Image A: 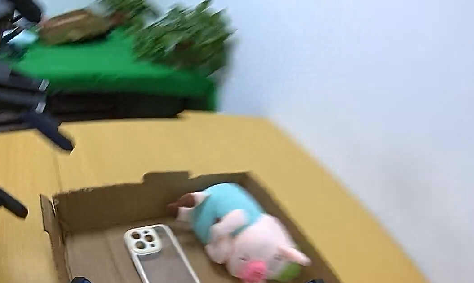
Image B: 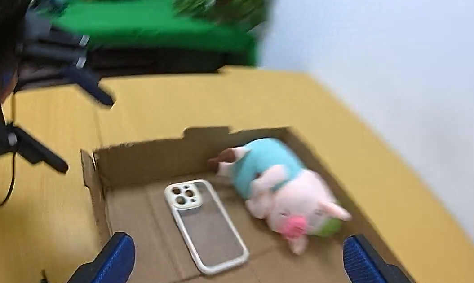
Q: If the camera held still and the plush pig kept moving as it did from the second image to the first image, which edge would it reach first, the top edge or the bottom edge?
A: the bottom edge
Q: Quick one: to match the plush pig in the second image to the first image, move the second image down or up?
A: down
